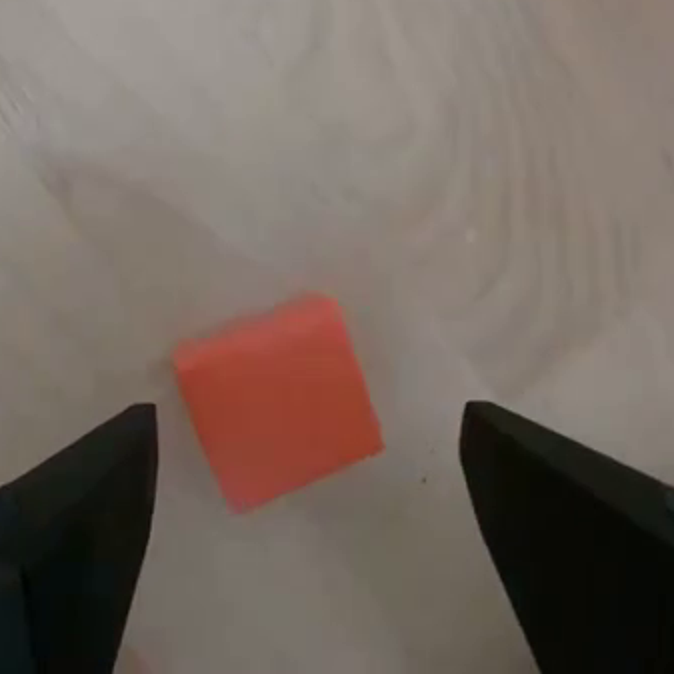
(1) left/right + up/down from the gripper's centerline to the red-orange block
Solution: 6 millimetres to the left, 7 millimetres up
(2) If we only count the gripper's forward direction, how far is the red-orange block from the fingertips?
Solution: 6 millimetres
